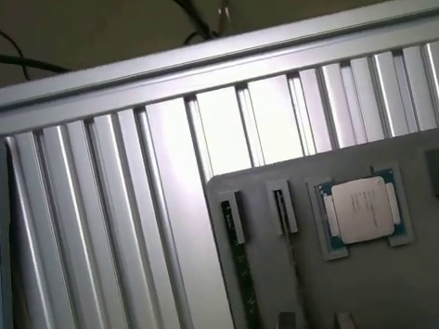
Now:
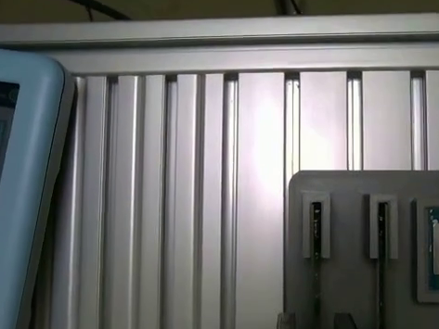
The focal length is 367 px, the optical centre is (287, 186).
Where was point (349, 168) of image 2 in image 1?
[253, 165]
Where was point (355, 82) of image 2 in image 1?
[246, 91]
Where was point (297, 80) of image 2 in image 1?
[196, 100]
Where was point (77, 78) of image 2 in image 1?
[7, 138]
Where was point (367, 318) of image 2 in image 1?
[290, 281]
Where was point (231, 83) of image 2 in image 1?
[142, 114]
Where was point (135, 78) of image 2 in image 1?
[57, 127]
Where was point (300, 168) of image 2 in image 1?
[213, 173]
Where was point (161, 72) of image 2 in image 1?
[78, 118]
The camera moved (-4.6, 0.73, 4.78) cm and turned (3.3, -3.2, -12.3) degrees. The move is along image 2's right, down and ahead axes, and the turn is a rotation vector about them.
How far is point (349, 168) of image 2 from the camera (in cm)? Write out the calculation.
Same point in image 1: (253, 165)
Lens distortion: small
With the camera's turn undone = (253, 165) rotated by (-3.3, 3.2, 12.3) degrees = (276, 182)
Parallax in x = 276 - 349 = -73 px
Pixels from centre = 276 - 287 = -11 px
Depth = (focal length · move right - pixels from centre · move ahead) / parallax = (367 · (-4.6) - (-11) · 4.78) / (-73) = (-1688.2 - (-52.58)) / (-73) = -1635.62 / (-73) = 22.4 cm
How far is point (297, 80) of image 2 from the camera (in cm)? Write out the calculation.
Same point in image 1: (196, 100)
Lens distortion: small
With the camera's turn undone = (196, 100) rotated by (-3.3, 3.2, 12.3) degrees = (236, 108)
Parallax in x = 236 - 297 = -61 px
Pixels from centre = 236 - 287 = -51 px
Depth = (focal length · move right - pixels from centre · move ahead) / parallax = (367 · (-4.6) - (-51) · 4.78) / (-61) = (-1688.2 - (-243.78)) / (-61) = -1444.42 / (-61) = 23.7 cm
